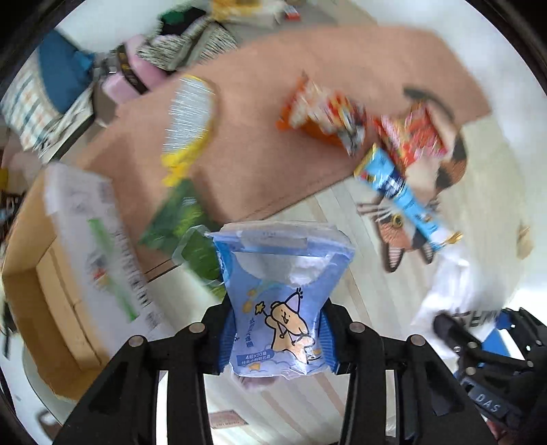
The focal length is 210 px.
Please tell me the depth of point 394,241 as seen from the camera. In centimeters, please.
19.6 cm.
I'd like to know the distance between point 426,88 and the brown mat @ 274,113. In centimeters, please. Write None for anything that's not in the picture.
24.5 cm.
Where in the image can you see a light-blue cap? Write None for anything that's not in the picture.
None
